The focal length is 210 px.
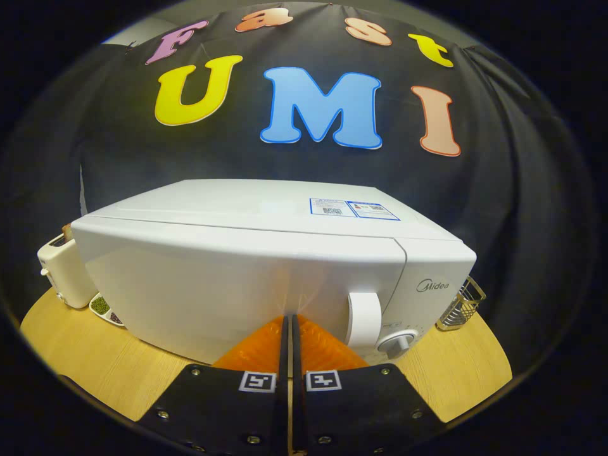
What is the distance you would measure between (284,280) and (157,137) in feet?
2.328

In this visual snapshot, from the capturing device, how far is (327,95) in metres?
0.466

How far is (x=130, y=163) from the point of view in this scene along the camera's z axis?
0.505m

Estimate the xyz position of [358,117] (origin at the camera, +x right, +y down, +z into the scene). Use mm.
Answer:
(154, -353, 487)

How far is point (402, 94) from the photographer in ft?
1.464

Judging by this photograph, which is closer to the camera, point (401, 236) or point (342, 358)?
point (342, 358)

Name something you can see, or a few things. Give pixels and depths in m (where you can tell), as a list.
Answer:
- handle (365,318): 0.113 m
- bench (91,361)

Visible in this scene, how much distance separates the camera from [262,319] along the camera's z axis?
14.0 centimetres

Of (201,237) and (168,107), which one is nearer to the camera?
(201,237)

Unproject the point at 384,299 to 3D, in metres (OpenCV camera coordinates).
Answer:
(0.057, 0.057, 0.131)

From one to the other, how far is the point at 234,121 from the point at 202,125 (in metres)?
0.102

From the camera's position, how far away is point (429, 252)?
12.4 centimetres

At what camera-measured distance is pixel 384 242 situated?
135 mm

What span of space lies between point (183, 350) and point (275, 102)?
0.659 m

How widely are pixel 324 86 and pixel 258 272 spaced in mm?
603

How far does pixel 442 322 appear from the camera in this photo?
0.982ft

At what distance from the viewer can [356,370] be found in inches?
2.59

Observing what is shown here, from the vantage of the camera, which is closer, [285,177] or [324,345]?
[324,345]
